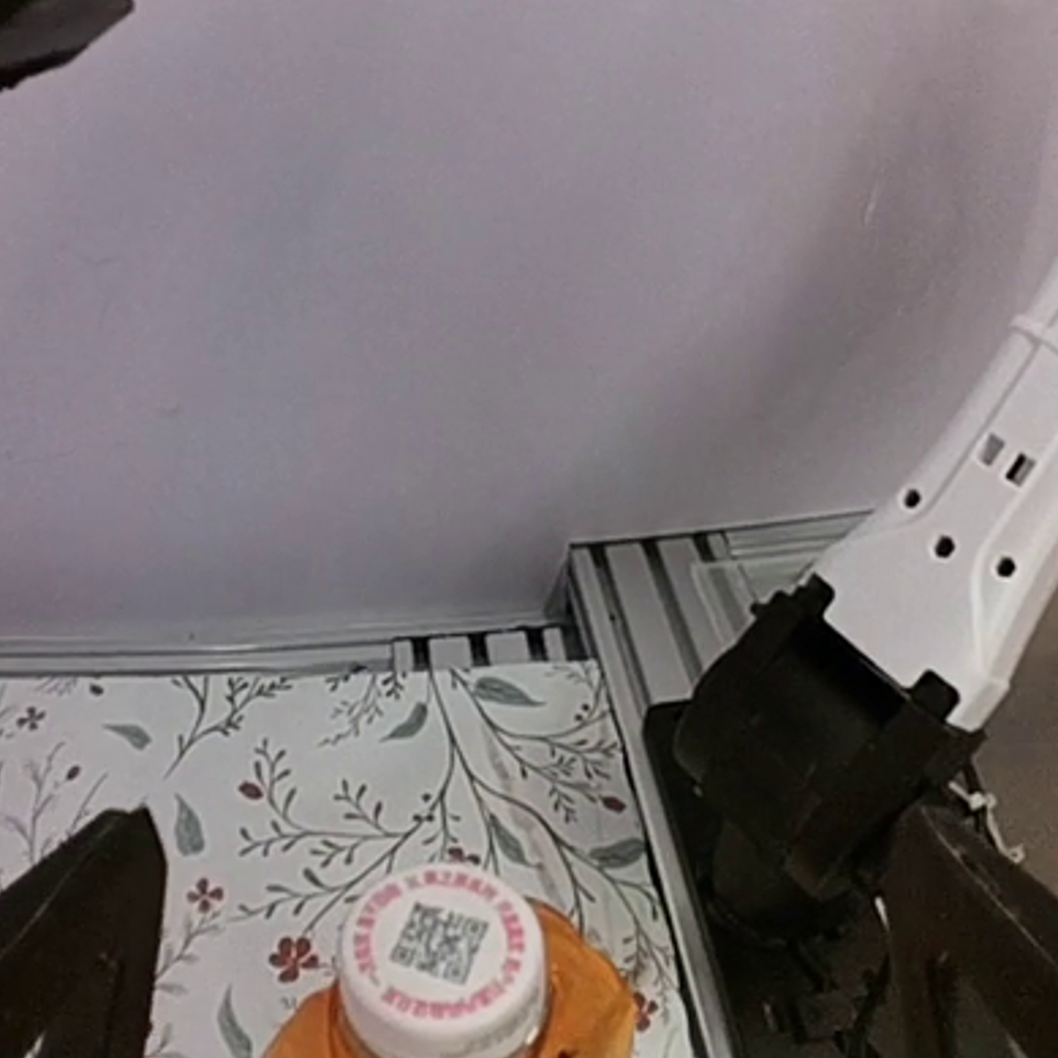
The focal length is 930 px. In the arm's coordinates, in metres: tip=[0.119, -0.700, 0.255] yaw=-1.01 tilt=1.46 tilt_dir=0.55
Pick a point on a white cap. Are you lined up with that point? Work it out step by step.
White cap: pixel (441, 958)
Spot straight below the gripper: (516, 977)
Gap right in the picture ≈ -0.010 m
Gap up in the picture ≈ 0.003 m
Picture right, in the arm's axes = (cos(yaw), sin(yaw)) = (cos(-1.01), sin(-1.01)) = (0.532, -0.847)
Picture up, in the arm's axes = (-sin(yaw), cos(yaw)) = (0.847, 0.532)
Move = gap right × picture right + gap up × picture up = -0.010 × (0.532, -0.847) + 0.003 × (0.847, 0.532) = (-0.003, 0.010) m
Target = tip + move = (0.119, -0.700) + (-0.003, 0.010) = (0.116, -0.690) m
Length of the move = √((-0.003)² + 0.010²) = 0.010 m
Lined up (within 0.02 m)? 0.010 < 0.02, so yes
